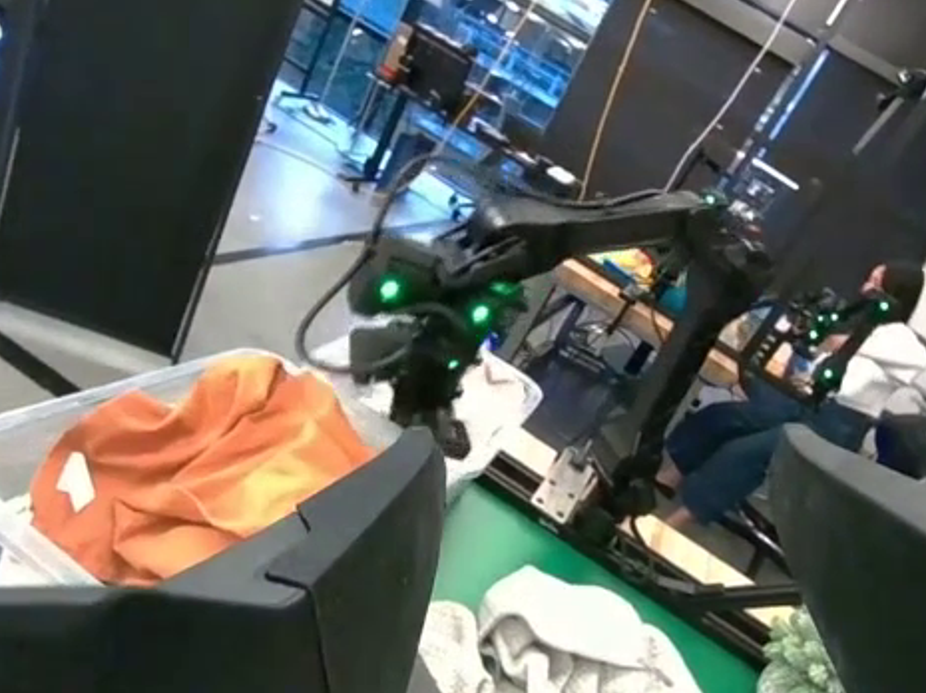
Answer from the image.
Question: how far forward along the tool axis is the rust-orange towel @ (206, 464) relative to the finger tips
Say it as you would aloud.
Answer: twenty-eight centimetres

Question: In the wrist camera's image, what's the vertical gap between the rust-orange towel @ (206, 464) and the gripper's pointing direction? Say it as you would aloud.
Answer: down: seventeen centimetres

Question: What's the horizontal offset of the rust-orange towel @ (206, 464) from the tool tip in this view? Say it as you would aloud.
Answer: left: twenty-four centimetres

